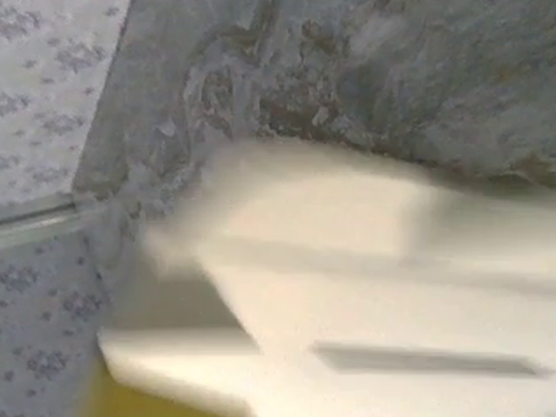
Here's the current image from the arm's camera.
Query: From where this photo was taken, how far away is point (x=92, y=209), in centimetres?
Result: 80.6 cm.
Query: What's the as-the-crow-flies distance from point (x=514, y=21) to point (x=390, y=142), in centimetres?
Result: 8.9 cm.
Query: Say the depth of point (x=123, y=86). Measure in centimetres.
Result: 62.9 cm.
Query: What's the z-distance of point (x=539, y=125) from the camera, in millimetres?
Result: 277 mm.
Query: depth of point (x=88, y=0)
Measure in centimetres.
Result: 54.9 cm.
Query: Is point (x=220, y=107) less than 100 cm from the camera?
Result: Yes.
